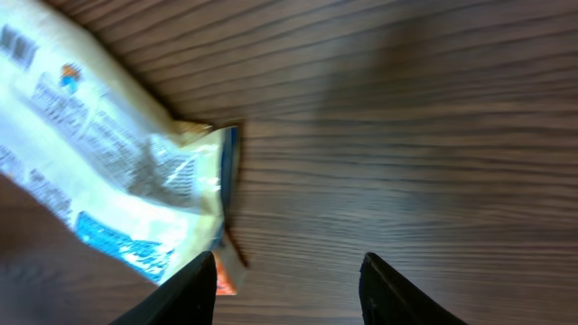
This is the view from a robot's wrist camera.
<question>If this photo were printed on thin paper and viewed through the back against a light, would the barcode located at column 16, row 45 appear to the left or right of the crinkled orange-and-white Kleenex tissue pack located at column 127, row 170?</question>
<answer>Right</answer>
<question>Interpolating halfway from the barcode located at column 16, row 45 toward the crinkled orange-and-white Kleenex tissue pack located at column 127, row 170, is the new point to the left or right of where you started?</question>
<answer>Right</answer>
